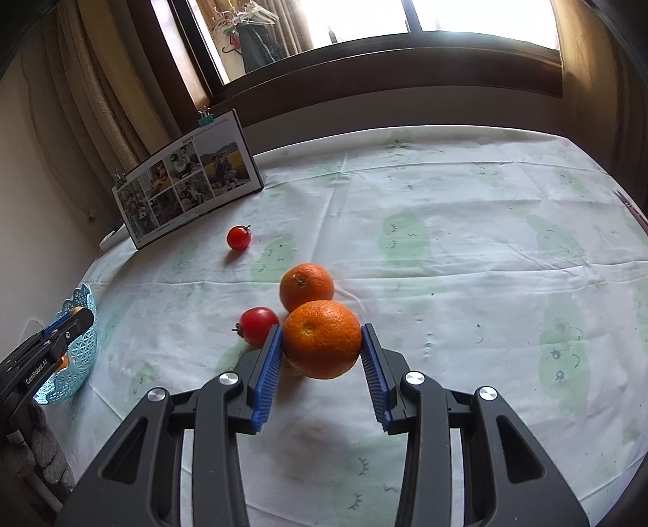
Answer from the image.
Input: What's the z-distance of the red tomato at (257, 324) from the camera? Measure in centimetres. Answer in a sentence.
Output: It's roughly 16.3 centimeters from the lens.
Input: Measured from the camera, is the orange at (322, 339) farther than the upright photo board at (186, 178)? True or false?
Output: False
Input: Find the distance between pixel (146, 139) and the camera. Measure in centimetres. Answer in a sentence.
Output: The depth is 61.7 centimeters.
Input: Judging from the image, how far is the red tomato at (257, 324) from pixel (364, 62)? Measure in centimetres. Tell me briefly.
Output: Just about 66.9 centimeters.
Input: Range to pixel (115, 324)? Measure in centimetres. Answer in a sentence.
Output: That's 25.4 centimeters.
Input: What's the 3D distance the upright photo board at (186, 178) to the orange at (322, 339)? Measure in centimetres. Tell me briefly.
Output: Close to 38.2 centimeters.
